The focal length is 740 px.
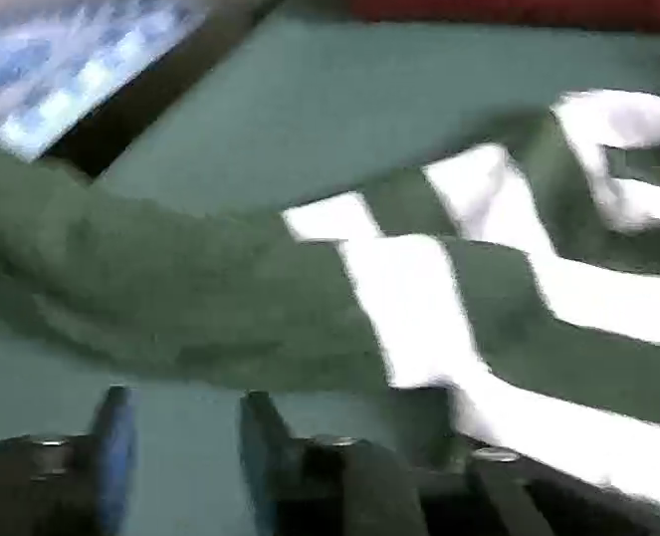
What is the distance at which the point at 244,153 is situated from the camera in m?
0.355

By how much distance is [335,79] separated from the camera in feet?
1.296

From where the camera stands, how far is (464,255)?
0.838 feet

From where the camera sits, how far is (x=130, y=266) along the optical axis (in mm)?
255

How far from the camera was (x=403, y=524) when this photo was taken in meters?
0.077

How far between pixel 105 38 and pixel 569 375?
46.2 centimetres

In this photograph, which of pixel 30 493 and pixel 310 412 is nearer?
pixel 30 493

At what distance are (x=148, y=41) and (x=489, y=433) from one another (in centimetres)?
45.2

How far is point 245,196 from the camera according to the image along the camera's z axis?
0.329 metres

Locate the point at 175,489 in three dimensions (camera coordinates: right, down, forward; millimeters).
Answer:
(-45, 68, 218)

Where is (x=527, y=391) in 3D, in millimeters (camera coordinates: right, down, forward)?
(60, 37, 217)

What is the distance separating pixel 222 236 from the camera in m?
0.259

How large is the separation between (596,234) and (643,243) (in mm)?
19

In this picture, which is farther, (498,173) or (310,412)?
(498,173)

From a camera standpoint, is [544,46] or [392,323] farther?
[544,46]

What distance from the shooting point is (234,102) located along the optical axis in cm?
39.8

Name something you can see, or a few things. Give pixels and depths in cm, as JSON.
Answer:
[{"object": "green-and-white striped shirt", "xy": [638, 295], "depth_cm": 23.0}]
